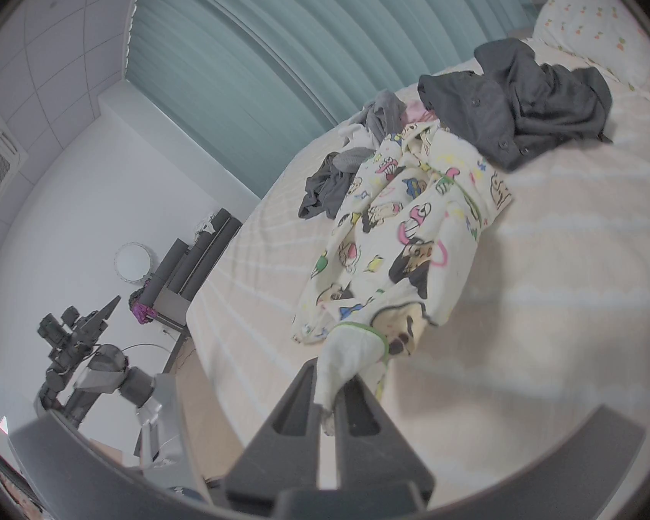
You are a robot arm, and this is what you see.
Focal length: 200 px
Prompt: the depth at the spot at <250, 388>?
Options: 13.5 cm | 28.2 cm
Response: 28.2 cm

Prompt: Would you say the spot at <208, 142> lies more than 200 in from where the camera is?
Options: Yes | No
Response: No

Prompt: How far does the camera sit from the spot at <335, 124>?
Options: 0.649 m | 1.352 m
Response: 1.352 m

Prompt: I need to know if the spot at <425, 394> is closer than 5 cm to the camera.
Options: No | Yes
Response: No

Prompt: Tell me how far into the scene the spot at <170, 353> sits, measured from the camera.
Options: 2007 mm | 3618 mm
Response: 2007 mm

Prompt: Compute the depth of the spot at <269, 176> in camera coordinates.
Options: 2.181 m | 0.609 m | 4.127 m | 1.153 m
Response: 2.181 m

